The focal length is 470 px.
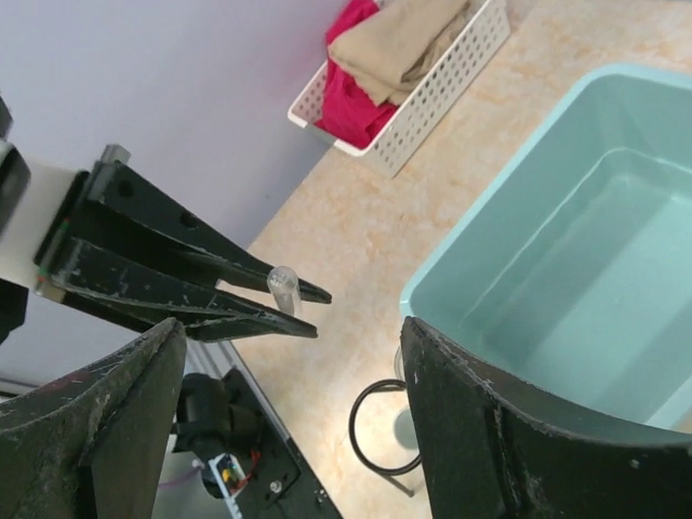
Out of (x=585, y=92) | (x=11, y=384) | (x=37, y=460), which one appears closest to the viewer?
(x=37, y=460)

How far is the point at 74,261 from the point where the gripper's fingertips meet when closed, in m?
0.109

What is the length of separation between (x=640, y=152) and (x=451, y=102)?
0.270 m

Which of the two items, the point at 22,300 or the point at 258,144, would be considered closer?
the point at 22,300

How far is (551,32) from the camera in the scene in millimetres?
647

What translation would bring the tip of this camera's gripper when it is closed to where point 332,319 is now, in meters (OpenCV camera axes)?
(-0.003, 0.062, 0.501)

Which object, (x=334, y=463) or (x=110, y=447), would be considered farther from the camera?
(x=334, y=463)

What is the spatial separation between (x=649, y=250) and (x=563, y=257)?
7.5 cm

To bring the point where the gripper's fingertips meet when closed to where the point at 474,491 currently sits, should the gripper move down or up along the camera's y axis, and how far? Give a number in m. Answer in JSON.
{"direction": "down", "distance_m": 0.022}

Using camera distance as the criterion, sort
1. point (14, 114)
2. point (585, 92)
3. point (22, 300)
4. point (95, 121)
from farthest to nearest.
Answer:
1. point (95, 121)
2. point (14, 114)
3. point (585, 92)
4. point (22, 300)

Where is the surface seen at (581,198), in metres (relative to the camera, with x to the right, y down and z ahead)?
(0.247, -0.064, 0.514)

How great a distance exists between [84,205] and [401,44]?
54.2 centimetres

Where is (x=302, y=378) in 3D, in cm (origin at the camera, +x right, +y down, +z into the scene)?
(-6.1, 16.3, 63.6)

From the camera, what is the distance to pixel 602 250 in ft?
1.646

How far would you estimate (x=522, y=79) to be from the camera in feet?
2.104

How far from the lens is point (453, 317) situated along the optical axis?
0.491 meters

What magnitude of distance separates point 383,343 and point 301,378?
130 millimetres

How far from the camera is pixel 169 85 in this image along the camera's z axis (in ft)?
2.094

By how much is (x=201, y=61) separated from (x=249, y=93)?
0.090 m

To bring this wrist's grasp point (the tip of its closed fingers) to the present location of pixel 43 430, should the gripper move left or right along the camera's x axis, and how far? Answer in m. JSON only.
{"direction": "left", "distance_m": 0.026}

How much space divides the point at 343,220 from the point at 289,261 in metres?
0.109

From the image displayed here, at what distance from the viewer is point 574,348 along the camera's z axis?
479mm

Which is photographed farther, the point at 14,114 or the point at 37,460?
the point at 14,114

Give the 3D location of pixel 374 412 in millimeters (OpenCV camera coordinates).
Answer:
(33, 183, 563)

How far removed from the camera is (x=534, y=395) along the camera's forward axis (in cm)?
9.1

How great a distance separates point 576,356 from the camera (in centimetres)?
47.6

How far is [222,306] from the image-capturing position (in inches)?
8.71
